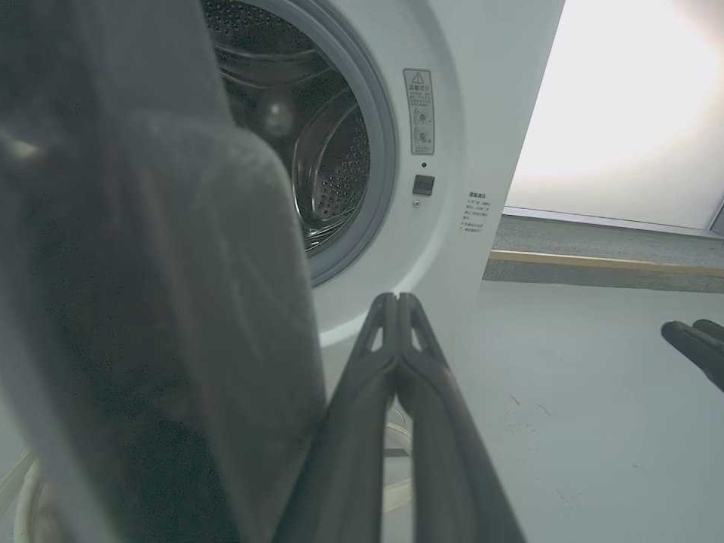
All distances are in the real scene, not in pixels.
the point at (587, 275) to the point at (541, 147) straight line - 20.3 inches
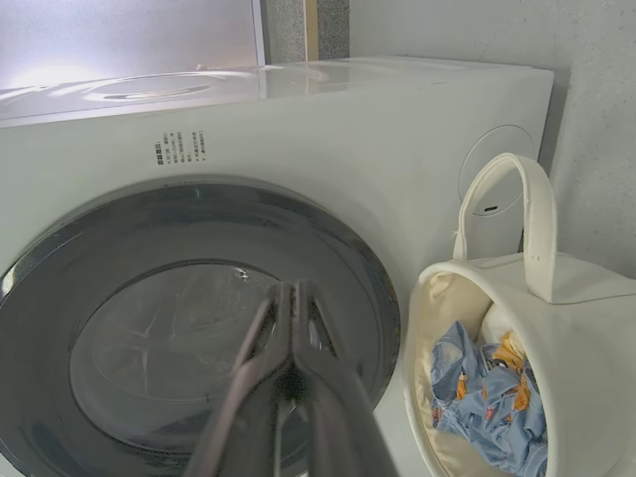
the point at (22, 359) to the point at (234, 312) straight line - 8.9 inches
